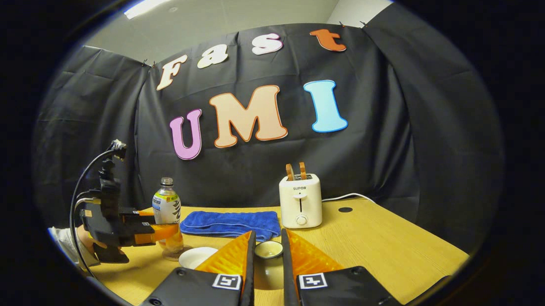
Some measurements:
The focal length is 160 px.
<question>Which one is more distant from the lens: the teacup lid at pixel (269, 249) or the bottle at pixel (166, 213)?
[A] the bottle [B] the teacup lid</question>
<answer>[A] the bottle</answer>
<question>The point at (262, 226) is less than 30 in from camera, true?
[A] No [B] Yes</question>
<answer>[B] Yes</answer>
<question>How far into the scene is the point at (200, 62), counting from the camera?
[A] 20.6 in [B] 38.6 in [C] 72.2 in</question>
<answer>[B] 38.6 in</answer>
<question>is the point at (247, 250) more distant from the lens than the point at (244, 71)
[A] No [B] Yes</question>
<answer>[A] No</answer>
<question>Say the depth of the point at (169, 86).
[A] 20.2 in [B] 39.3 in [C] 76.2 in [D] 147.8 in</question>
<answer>[B] 39.3 in</answer>
